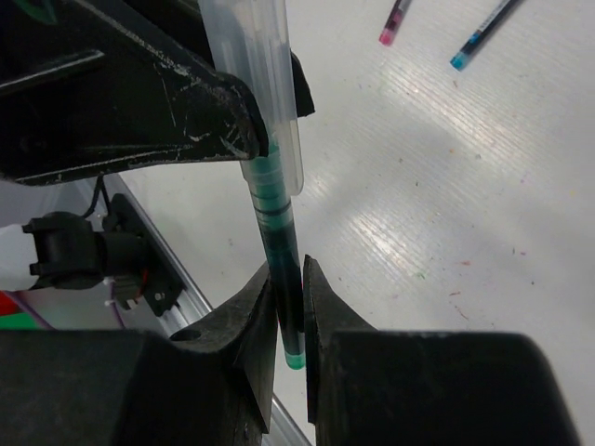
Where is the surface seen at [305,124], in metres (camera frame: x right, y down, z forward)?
(0.001, -0.100, 0.382)

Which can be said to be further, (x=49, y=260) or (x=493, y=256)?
(x=49, y=260)

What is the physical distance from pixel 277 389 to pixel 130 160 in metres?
0.374

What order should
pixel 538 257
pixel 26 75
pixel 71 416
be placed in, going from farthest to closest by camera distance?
pixel 538 257 > pixel 26 75 > pixel 71 416

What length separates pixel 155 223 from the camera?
52.3 cm

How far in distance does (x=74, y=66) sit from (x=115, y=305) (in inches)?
22.86

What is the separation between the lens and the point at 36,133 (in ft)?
0.319

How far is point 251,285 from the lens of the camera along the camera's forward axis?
11.2 cm

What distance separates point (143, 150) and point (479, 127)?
0.277 metres

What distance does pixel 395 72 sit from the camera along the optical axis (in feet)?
1.075

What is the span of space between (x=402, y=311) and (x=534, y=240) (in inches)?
4.76

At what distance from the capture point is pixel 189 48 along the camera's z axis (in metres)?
0.070

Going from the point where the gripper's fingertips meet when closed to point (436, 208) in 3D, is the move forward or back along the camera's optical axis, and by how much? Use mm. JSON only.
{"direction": "forward", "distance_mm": 160}

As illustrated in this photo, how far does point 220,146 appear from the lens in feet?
0.237

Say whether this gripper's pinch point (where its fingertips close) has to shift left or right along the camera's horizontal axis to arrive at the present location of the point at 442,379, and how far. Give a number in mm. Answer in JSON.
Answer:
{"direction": "right", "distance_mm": 18}

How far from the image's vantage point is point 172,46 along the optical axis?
6.6 centimetres

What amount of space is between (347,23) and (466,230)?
227mm

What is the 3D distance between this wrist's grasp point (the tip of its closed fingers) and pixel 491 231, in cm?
20.5

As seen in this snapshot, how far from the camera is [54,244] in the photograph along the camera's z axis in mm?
407

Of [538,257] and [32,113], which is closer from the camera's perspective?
[32,113]

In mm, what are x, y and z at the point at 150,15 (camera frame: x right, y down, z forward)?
(-31, -41, 72)

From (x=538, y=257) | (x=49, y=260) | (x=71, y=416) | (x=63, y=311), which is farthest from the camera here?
(x=63, y=311)

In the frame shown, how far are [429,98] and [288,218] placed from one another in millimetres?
255

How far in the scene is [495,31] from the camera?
28.3 centimetres

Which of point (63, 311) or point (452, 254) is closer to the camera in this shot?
point (452, 254)

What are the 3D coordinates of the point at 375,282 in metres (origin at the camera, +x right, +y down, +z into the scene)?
(0.066, 0.058, 0.340)

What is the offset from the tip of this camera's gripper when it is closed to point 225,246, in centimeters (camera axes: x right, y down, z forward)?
(-9.1, 1.3, 29.7)
